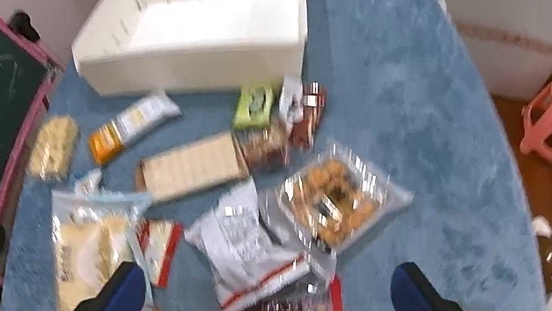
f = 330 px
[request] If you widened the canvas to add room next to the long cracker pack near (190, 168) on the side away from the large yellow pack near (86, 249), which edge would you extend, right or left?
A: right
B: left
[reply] A: right
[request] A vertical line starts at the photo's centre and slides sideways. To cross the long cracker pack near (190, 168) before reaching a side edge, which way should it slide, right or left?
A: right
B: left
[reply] B: left
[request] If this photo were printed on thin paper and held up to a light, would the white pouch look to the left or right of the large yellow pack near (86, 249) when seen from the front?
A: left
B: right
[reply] B: right
